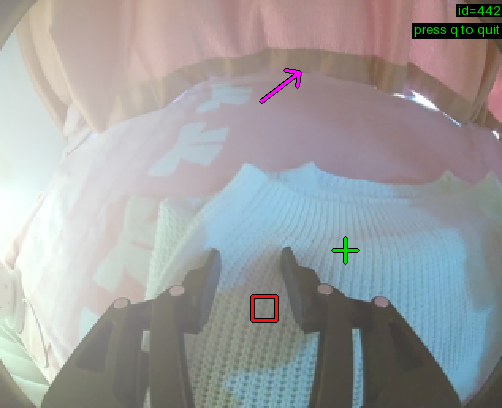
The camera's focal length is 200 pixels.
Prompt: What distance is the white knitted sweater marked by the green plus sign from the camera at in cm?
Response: 12cm

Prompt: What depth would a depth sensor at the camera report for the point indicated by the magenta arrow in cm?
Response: 32cm

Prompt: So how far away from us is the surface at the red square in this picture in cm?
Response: 10cm

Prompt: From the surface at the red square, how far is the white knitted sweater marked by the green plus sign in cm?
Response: 7cm

